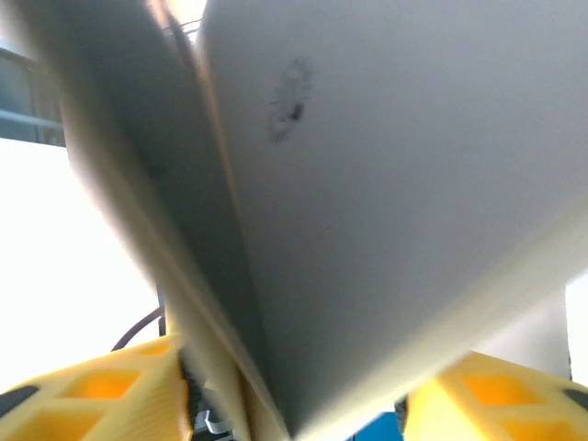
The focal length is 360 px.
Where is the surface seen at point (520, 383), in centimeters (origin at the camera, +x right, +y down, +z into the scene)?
(4.2, 3.0, 6.5)

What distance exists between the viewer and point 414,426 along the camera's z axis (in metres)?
0.076

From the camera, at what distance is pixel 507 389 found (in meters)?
0.068

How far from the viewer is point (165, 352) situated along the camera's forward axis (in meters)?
0.077

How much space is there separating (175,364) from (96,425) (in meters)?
0.020

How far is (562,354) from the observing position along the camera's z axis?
0.598m

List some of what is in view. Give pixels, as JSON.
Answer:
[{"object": "blurred pale pages", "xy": [367, 185]}]

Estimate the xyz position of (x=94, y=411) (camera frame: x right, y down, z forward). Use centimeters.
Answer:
(-3.2, 3.1, 5.8)

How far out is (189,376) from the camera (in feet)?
0.265

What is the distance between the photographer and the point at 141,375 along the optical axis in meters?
0.069

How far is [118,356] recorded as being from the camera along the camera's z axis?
7.5 cm

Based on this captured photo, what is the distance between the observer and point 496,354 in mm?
643

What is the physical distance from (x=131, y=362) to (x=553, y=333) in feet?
2.402

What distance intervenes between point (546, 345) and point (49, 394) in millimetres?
754
